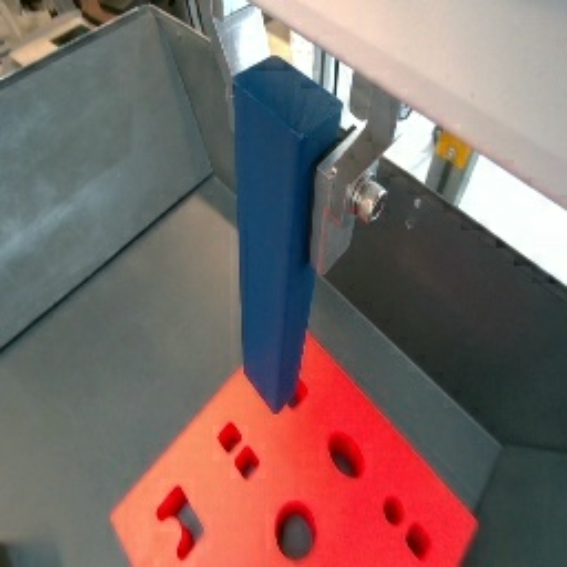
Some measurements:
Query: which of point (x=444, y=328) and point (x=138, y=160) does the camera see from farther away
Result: Point (x=138, y=160)
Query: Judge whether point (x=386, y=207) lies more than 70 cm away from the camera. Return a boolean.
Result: False
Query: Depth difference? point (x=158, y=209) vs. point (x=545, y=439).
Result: 18.9 cm
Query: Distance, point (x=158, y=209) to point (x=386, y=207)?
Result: 33.7 cm
